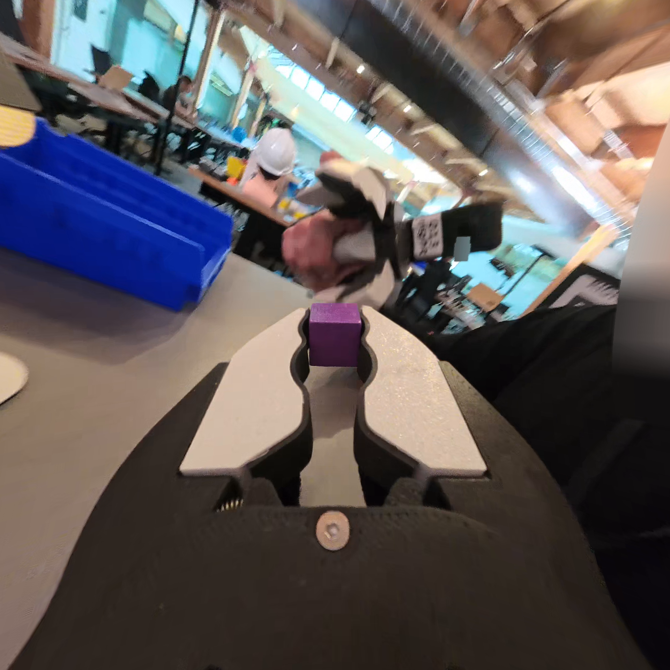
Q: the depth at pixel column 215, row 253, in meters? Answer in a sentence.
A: From where the picture was taken, pixel column 215, row 253 is about 0.467 m away.
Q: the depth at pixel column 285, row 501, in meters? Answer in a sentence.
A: From where the picture was taken, pixel column 285, row 501 is about 0.241 m away.
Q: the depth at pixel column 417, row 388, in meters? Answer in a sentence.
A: From where the picture was taken, pixel column 417, row 388 is about 0.083 m away.
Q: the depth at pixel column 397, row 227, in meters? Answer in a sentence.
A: From where the picture was taken, pixel column 397, row 227 is about 0.253 m away.
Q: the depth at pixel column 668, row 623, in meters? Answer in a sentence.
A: From where the picture was taken, pixel column 668, row 623 is about 0.172 m away.
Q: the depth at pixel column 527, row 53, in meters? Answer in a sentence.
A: From where the picture was taken, pixel column 527, row 53 is about 3.121 m away.
